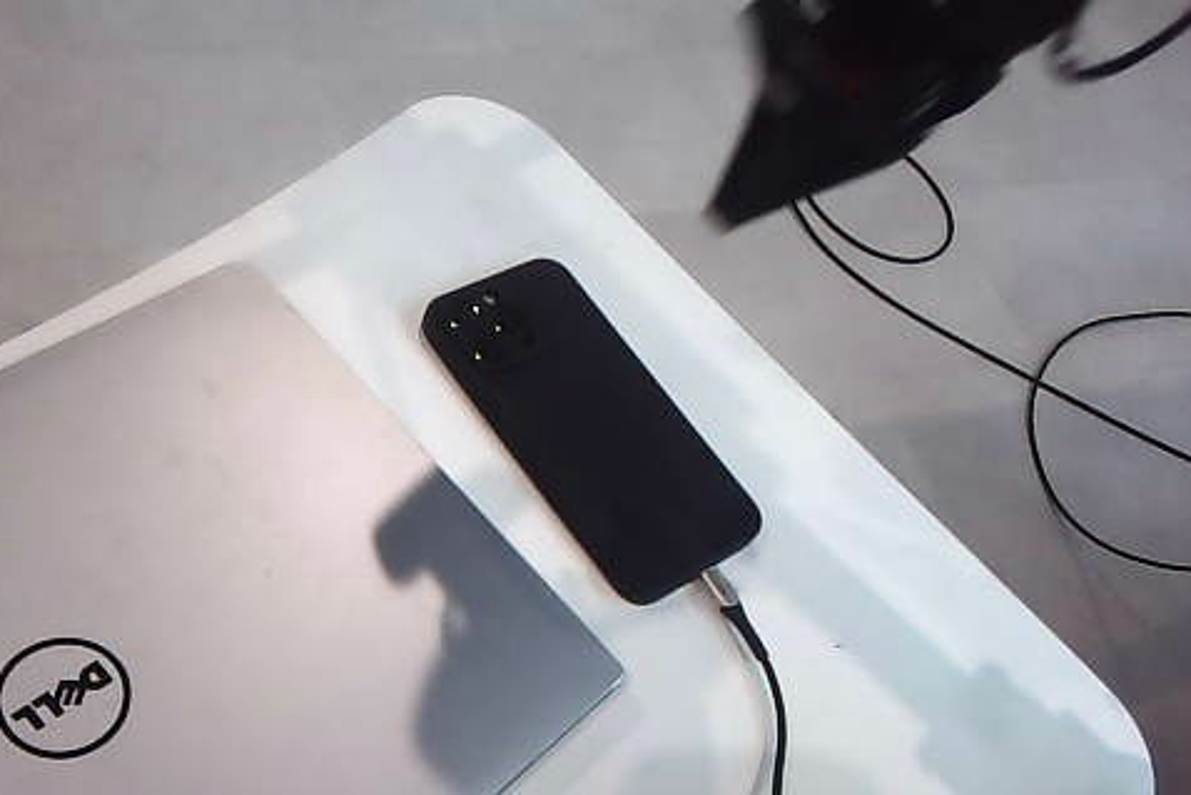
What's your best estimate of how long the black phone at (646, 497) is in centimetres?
Approximately 16.0 cm.
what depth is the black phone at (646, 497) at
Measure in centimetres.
Its depth is about 47.2 cm.
